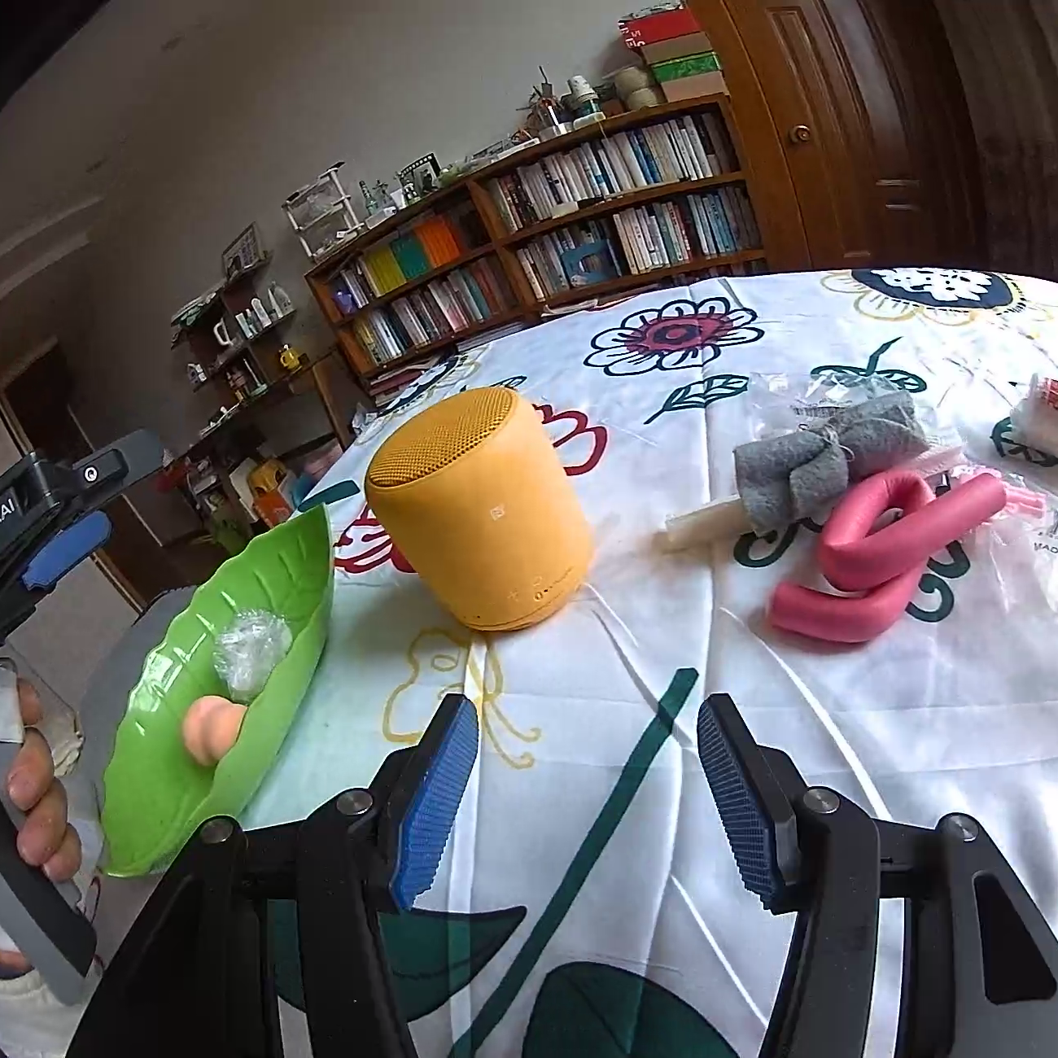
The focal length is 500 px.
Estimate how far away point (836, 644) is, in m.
0.150
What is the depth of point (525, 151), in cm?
109.7
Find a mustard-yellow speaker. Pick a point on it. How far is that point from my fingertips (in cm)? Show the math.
Where the fingertips would meet: pixel (595, 711), depth ≈ 12.9 cm
Mustard-yellow speaker: pixel (467, 487), depth ≈ 15.3 cm
Ahead = object depth - fingertip depth = 15.3 - 12.9 = 2.4 cm
Right of the fingertips ≈ -4.0 cm
Down from the fingertips ≈ -6.4 cm
Straight-line distance = √(ahead² + right² + down²) = √(2.4² + (-4.0)² + (-6.4)²) = 7.9 cm
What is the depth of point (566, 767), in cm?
15.5
